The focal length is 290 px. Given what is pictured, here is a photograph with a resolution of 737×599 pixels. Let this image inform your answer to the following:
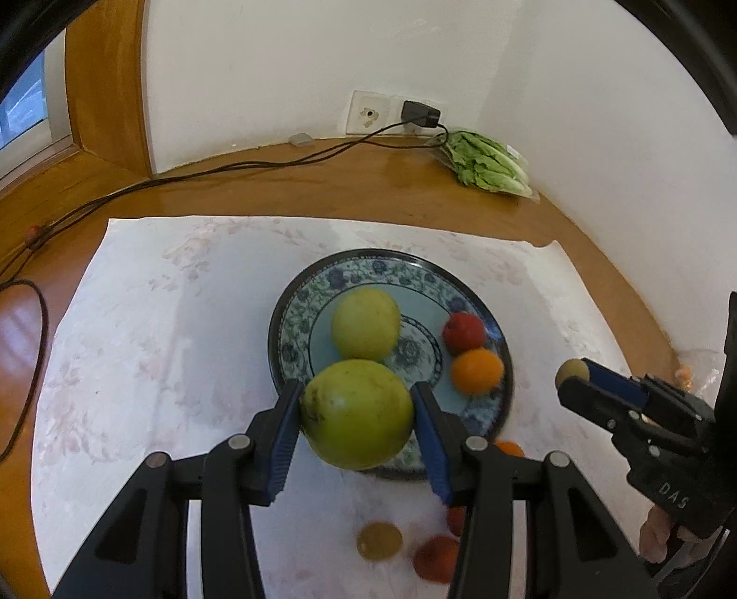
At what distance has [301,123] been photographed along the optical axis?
395 millimetres

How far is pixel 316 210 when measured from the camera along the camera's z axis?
30.1 cm

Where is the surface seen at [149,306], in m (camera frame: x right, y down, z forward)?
(-0.164, 0.003, 0.171)

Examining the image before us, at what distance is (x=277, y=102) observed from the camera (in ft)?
1.121

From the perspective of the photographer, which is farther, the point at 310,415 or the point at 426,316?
the point at 426,316

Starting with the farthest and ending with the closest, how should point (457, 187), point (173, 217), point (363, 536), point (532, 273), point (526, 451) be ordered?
1. point (457, 187)
2. point (532, 273)
3. point (173, 217)
4. point (526, 451)
5. point (363, 536)

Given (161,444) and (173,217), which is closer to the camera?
(161,444)

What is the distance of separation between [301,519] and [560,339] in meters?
0.288

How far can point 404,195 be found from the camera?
0.368 metres

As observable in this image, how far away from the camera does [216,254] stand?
0.722ft

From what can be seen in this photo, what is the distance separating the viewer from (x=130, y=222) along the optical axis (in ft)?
0.715

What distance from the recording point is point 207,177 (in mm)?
305

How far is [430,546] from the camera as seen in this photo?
4.28 inches

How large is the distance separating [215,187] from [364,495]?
1.136 feet

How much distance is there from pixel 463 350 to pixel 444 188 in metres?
0.310

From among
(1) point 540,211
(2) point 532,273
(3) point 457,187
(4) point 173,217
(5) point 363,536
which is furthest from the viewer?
(1) point 540,211

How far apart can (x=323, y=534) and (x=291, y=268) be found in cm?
19.5

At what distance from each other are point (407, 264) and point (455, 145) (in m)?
0.345

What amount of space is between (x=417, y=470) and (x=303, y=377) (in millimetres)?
87

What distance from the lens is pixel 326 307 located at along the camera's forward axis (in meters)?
0.203

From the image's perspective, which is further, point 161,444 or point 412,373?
point 412,373

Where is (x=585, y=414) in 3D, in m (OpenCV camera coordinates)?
(0.118, 0.060, 0.113)

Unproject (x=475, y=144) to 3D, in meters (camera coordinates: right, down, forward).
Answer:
(0.197, -0.283, 0.447)
